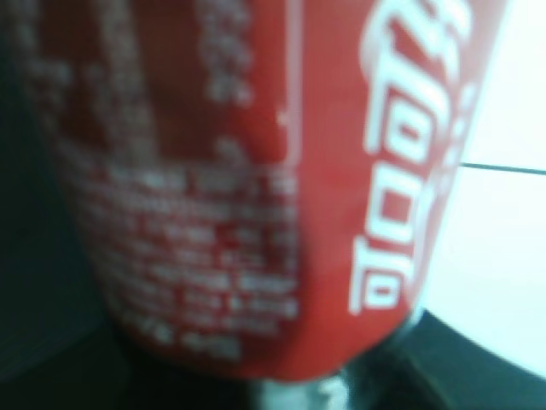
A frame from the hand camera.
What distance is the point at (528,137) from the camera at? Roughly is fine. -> Approximately 306 mm.
